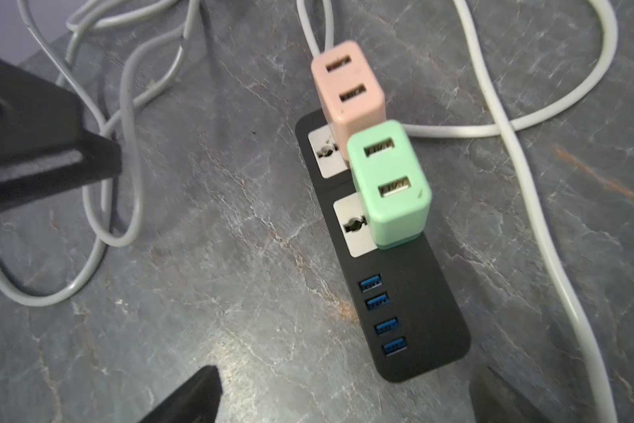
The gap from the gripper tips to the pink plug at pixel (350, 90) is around 0.115 m.
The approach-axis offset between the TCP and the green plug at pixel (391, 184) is 0.043 m.
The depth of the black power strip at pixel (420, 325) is 0.134 m.
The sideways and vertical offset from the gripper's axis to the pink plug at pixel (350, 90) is 0.005 m right and 0.086 m up.
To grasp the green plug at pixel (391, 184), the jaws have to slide right.
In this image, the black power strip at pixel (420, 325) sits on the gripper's right.
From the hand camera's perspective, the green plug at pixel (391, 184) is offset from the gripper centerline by 0.054 m up.
